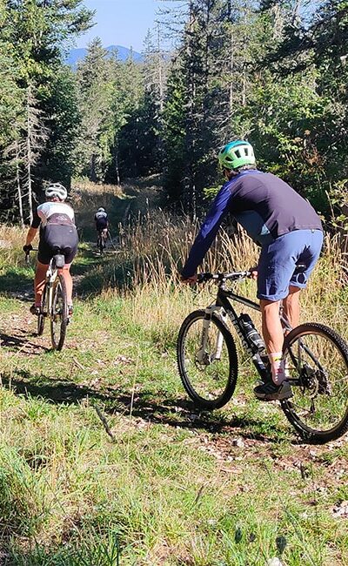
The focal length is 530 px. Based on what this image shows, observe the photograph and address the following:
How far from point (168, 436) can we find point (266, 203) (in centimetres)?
200

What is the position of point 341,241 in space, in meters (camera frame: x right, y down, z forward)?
(2.05, -0.50, 6.48)

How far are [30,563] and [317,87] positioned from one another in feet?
64.7

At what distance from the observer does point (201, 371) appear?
4957 millimetres

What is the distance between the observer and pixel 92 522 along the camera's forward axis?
2.72 meters

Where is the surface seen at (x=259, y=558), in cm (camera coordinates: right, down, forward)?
(40, 128, 246)

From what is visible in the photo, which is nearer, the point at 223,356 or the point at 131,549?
the point at 131,549

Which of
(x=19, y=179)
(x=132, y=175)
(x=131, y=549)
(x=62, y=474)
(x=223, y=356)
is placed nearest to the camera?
(x=131, y=549)

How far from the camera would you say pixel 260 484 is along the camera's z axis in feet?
11.5

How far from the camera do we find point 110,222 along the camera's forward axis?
1253 inches

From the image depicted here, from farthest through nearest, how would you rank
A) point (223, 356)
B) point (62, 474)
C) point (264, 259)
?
point (223, 356), point (264, 259), point (62, 474)

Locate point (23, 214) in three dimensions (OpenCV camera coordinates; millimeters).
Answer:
(-8301, -3778, 29328)

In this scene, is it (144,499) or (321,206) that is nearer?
(144,499)

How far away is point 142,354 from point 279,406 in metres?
2.08

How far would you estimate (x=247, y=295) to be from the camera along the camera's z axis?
675cm

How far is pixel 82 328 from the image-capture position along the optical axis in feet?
25.1

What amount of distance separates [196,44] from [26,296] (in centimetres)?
2713

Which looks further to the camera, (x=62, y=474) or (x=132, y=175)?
(x=132, y=175)

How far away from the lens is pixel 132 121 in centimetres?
6800

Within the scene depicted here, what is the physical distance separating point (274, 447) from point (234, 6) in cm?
3688

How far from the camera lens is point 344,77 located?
36.9 feet

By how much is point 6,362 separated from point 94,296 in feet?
14.0

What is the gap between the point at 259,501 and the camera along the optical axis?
320cm
